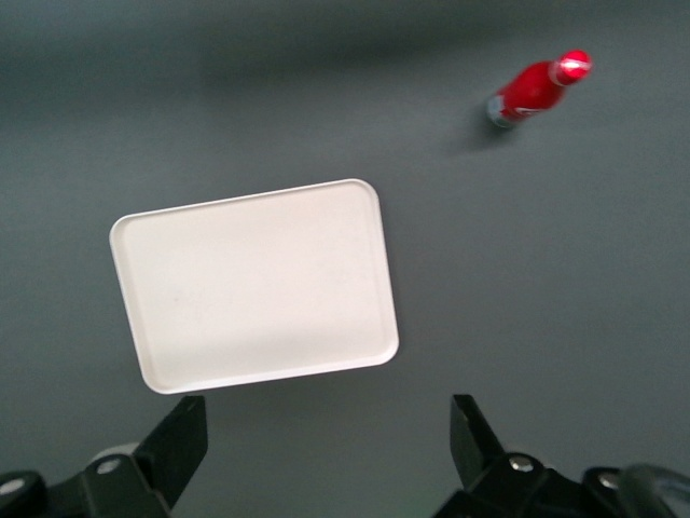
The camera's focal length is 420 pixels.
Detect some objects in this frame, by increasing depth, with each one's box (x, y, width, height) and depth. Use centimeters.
red bottle: [487, 50, 105, 77]; 41.7 cm
white rectangular tray: [110, 179, 288, 215]; 59.4 cm

